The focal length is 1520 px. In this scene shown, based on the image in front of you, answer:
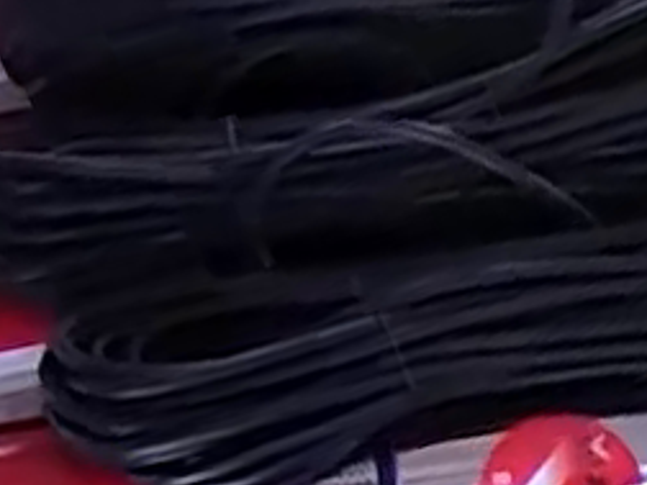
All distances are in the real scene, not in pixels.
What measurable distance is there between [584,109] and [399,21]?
0.093 meters

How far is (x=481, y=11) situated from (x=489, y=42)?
0.057 ft

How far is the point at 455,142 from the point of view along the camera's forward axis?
2.063ft

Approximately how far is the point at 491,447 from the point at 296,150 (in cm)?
14.4

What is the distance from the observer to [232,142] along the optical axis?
0.645 metres

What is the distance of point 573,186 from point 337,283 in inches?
4.38

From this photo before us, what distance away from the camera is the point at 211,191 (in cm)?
61.7

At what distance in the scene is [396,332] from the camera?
0.577m

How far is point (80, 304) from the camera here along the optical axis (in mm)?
598

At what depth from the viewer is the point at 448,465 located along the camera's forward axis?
0.594m

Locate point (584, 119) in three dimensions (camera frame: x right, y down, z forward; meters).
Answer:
(0.109, -0.052, 0.628)

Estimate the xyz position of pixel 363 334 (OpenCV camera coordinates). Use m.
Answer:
(0.015, 0.035, 0.577)

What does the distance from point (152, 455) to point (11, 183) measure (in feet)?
0.406

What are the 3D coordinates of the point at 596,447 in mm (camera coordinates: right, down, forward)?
(106, 80, 582)

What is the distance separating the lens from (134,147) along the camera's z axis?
62.8 cm

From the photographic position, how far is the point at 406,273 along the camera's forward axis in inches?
23.45

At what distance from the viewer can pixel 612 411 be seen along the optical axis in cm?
59.4
